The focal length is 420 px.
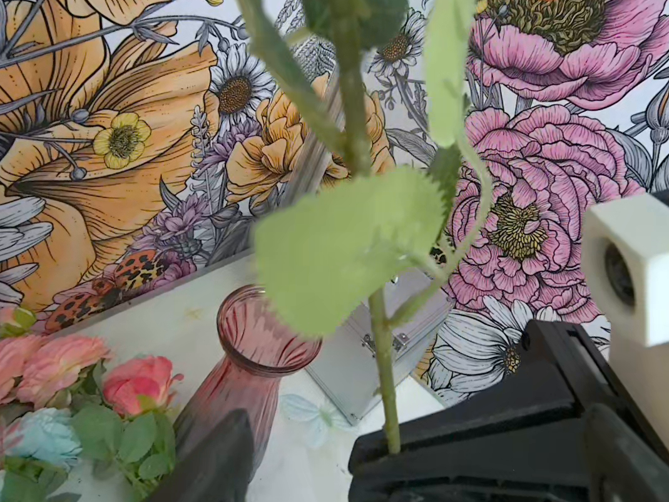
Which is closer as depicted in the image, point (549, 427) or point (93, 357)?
point (549, 427)

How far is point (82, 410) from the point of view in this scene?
49.7cm

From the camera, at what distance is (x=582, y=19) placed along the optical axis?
49.1cm

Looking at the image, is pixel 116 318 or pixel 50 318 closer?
pixel 50 318

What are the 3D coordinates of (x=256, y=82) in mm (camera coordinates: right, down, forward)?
(-104, -221, 597)

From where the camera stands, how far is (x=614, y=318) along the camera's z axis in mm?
115

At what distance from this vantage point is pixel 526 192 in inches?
23.98

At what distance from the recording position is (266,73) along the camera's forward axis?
1.970 ft

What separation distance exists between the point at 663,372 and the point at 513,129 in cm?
54.5

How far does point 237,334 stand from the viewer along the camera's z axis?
0.420m

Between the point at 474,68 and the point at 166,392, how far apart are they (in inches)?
22.23

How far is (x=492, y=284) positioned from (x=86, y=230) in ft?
1.859

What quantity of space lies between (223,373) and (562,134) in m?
0.518

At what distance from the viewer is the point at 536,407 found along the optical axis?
14.3 centimetres

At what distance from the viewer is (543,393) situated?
0.478 ft

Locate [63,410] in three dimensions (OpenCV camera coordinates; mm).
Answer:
(-254, 141, 498)

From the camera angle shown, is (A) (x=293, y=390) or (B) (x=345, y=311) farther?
(A) (x=293, y=390)

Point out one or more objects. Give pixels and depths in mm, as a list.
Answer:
- pink vase (258, 371): 405 mm
